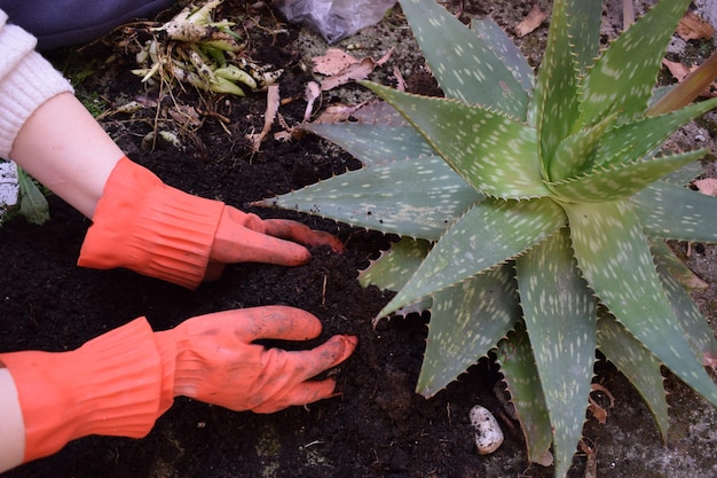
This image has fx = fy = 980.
Prompt: I'd like to know the distance between the orange rubber glove located at (183, 233) and the dried brown leaf located at (267, 117). (in m) Answer in JSON.
Response: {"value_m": 0.185}

Prompt: How far does the camera sit from the spot at pixel (188, 67)? (in m) Answer in JSON.
Response: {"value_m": 1.009}

Prompt: Tell me the distance from the camera to the small pebble located at (486, 430). (in m) Answer in JSON.
Response: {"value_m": 0.847}

Prompt: Which of the two, the dried brown leaf located at (267, 117) or the orange rubber glove located at (183, 233), is further from the camera? Answer in JSON.
Response: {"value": "dried brown leaf"}

